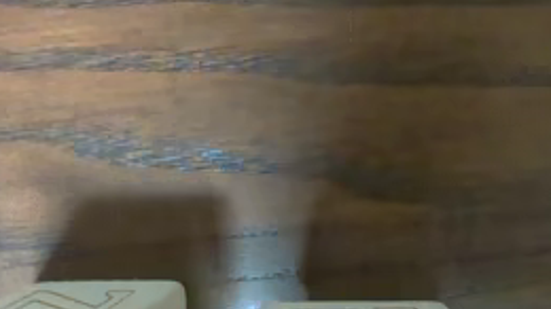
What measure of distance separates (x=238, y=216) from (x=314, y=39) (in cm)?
3.5

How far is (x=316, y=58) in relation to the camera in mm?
121

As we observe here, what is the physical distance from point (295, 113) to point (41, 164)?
0.05 m

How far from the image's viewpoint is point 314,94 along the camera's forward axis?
0.400 feet

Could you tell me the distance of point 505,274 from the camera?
11.7 cm

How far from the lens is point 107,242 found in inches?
5.15

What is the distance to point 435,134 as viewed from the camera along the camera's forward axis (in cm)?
11.8

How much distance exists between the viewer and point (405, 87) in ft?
0.39

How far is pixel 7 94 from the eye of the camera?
133mm

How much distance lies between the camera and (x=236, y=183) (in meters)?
0.12

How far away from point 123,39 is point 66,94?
15 millimetres

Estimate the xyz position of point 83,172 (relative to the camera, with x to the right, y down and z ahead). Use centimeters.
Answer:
(-3.5, 0.3, 13.1)

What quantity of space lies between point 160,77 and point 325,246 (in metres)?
0.04

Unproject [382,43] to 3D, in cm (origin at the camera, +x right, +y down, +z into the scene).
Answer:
(1.9, -1.9, 11.9)

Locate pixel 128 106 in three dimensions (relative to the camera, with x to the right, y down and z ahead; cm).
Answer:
(-2.6, -0.9, 12.8)

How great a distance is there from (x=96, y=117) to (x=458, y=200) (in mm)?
67

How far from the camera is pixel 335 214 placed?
122mm

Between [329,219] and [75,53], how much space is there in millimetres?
55
